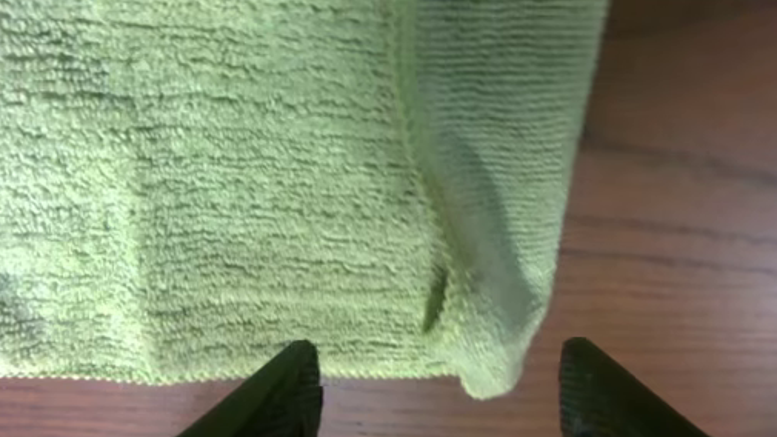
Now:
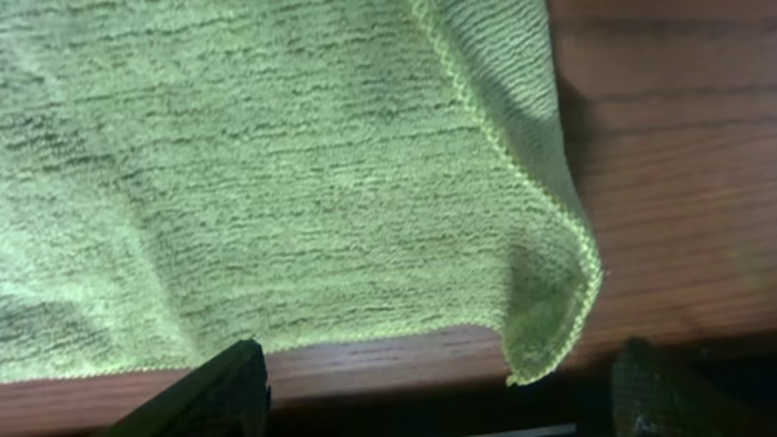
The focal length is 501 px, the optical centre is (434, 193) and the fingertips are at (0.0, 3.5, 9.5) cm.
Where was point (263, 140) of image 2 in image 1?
[322, 119]
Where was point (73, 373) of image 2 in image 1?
out of view
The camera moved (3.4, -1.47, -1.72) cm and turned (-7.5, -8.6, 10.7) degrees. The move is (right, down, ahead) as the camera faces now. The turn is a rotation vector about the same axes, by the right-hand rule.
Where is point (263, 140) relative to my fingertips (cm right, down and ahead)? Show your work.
In image 1: (322, 119)
Lens distortion: small
Without the rotation = (322, 119) rotated by (7.5, 8.6, -10.7) degrees = (379, 69)
Shift in x = 379 − 263 = 116 px
Pixels from centre = 379 − 434 = -55 px
Depth = (focal length × move right − pixels from centre × move ahead) / shift = (501 × 3.4 − (-55) × (-1.72)) / 116 = (1703.4 − 94.6) / 116 = 1608.8 / 116 = 13.9 cm
Right of the camera = (x − centre x) × depth / focal length = (263 − 434) × 13.9 / 501 = -4.7 cm
Down from the camera = (y − centre y) × depth / focal length = (140 − 193) × 13.9 / 501 = -1.5 cm
Offset = (right, down, depth) − fingertips = (-4.7, -1.5, 13.9) − (0.0, 3.5, 9.5) = (-4.7, -5.0, 4.4) cm
Between the fingers? no
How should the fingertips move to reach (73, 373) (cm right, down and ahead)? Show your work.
In image 1: out of view, so can't triangulate
Depth ≈ 17.5 cm
Right of the camera ≈ -12.8 cm
Down from the camera ≈ 6.4 cm
Offset = (right, down, depth) − fingertips = (-12.8, 6.4, 17.5) − (0.0, 3.5, 9.5) = (-12.8, 2.9, 8.0) cm
Between the fingers? no
